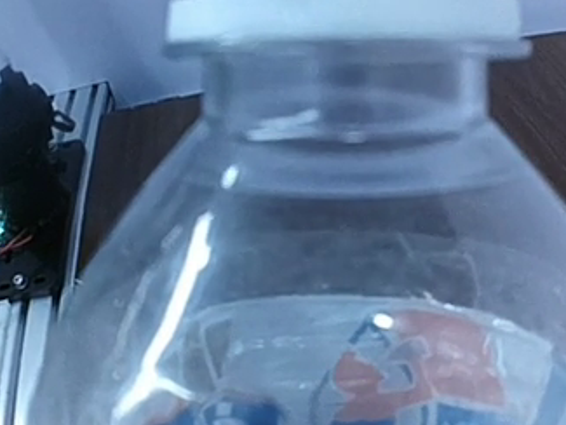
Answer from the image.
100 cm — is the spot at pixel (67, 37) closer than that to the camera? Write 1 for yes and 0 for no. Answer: 1
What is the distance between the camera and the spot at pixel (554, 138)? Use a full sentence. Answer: From the viewpoint of this photo, the spot at pixel (554, 138) is 50.7 cm away.
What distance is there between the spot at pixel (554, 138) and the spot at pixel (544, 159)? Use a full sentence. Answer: The straight-line distance between the spot at pixel (554, 138) and the spot at pixel (544, 159) is 3.5 cm.
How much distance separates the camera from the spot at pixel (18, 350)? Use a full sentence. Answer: From the lens, the spot at pixel (18, 350) is about 42.5 cm away.
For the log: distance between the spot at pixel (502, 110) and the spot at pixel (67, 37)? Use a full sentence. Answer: From the spot at pixel (502, 110) to the spot at pixel (67, 37) it is 48.7 cm.
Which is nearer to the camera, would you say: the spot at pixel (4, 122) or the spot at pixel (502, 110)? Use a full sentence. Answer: In this photo, of the spot at pixel (4, 122) and the spot at pixel (502, 110), the one closer to the camera is the spot at pixel (4, 122).
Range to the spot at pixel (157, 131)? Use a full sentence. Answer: The spot at pixel (157, 131) has a depth from the camera of 60.5 cm.
